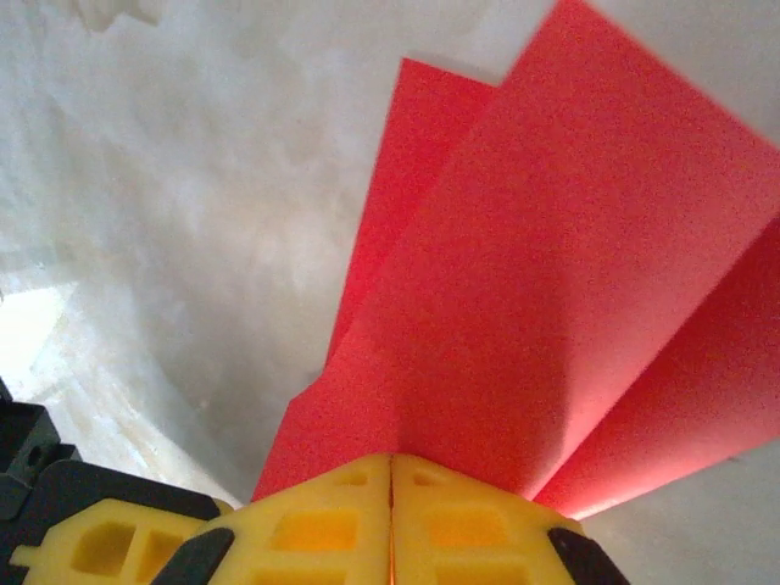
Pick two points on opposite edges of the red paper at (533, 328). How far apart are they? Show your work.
Real span ≈ 4.0 cm
Endpoints: (402, 236), (622, 392)
Span in the image = √((622 - 402)² + (392 - 236)²) = 270 px
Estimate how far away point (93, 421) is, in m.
0.214
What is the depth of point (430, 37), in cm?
7.7
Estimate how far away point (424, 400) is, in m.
0.083
